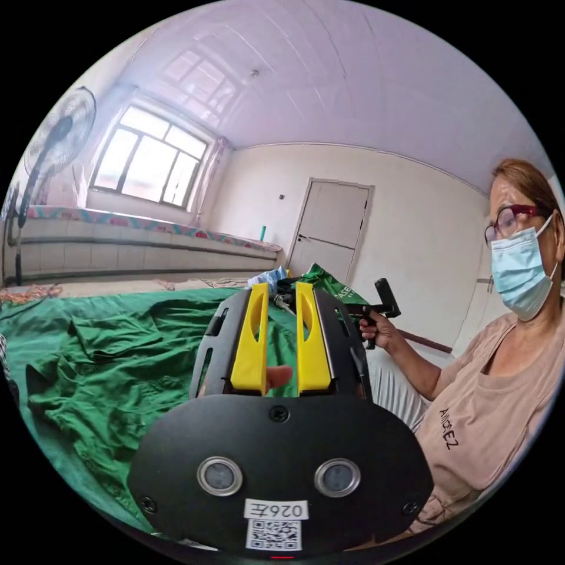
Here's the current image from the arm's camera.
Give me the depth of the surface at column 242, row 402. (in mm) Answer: Approximately 48 mm
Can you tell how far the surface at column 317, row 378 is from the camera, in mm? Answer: Approximately 64 mm
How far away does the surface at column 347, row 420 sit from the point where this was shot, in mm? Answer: Approximately 43 mm
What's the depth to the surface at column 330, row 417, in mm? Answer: Approximately 44 mm
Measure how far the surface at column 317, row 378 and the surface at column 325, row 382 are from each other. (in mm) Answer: Approximately 4 mm
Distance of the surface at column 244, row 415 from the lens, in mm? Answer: Approximately 45 mm
